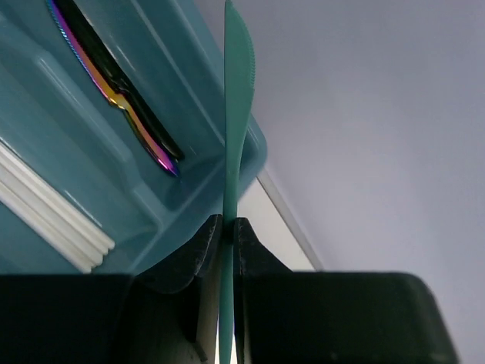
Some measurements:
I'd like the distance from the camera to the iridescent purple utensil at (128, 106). The iridescent purple utensil at (128, 106) sits about 311 millimetres away.
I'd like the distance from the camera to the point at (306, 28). The point at (306, 28) sits about 306 millimetres away.
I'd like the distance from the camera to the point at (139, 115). The point at (139, 115) sits about 318 millimetres away.
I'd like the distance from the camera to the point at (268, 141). The point at (268, 141) sits about 453 millimetres away.
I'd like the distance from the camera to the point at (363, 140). The point at (363, 140) sits about 369 millimetres away.
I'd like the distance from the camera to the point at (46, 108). The point at (46, 108) sits about 234 millimetres away.
